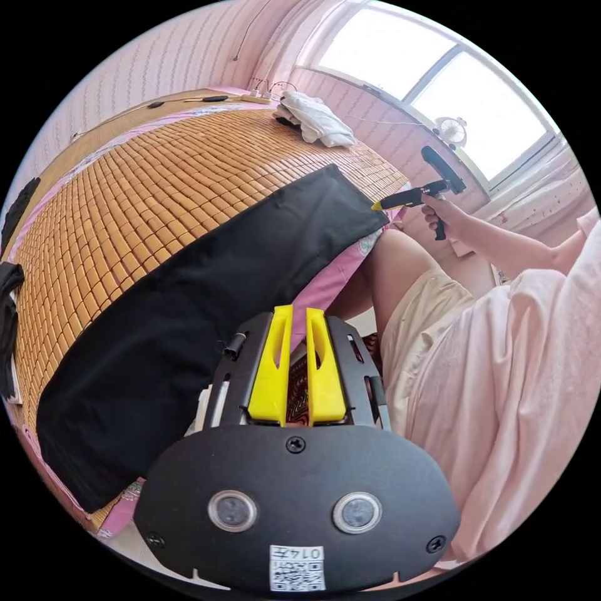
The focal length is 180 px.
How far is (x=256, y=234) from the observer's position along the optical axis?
11.98 inches

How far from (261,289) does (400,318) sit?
0.881 feet

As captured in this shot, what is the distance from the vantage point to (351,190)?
0.486 meters

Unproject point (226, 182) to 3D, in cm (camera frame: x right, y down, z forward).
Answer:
(-18.2, -29.7, 33.7)

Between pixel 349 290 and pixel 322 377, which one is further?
pixel 349 290

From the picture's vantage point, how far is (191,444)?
41 millimetres

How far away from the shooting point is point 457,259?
1.315 meters

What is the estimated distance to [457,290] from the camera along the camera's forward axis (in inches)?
10.91

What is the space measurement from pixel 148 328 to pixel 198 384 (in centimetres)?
10.9

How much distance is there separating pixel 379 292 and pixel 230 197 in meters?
0.426

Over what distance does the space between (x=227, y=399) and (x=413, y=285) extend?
15.24 inches

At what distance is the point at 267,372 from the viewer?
0.075m

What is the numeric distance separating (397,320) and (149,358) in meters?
0.432

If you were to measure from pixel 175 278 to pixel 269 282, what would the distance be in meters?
0.152

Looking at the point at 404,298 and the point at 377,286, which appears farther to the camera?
the point at 377,286

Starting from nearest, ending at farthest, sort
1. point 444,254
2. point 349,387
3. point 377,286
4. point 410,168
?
point 349,387 → point 377,286 → point 410,168 → point 444,254

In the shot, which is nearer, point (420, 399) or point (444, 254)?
point (420, 399)

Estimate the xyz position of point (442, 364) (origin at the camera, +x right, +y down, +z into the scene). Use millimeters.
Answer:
(188, 78, 183)

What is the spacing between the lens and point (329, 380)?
0.239 feet

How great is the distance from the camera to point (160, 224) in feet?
0.827

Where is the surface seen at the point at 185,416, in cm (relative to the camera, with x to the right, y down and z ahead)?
(-16.6, 15.6, 18.8)

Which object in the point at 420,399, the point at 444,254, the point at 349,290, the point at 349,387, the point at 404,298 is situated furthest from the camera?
the point at 444,254

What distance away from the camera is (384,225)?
461mm
